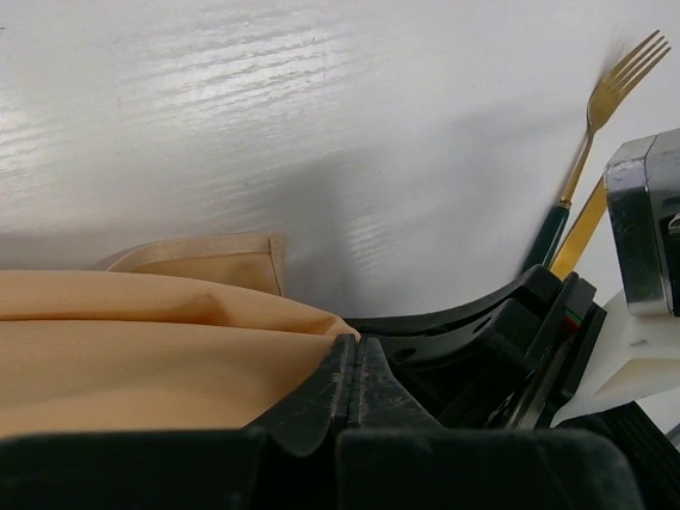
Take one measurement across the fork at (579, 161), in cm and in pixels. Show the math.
Real size ≈ 15.3 cm
Opposite edges: (522, 265), (652, 32)
Size in the image = √((652 - 522)² + (265 - 32)²) = 267 px
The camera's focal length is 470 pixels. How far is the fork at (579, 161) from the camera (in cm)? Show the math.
Distance = focal length · real size / size in the image = 470 · 15.3 / 267 = 26.9 cm
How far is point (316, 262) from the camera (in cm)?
21.6
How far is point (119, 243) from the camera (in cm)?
17.1
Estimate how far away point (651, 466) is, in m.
0.14
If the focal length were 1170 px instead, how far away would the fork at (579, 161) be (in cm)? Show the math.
Distance = focal length · real size / size in the image = 1170 · 15.3 / 267 = 67.0 cm
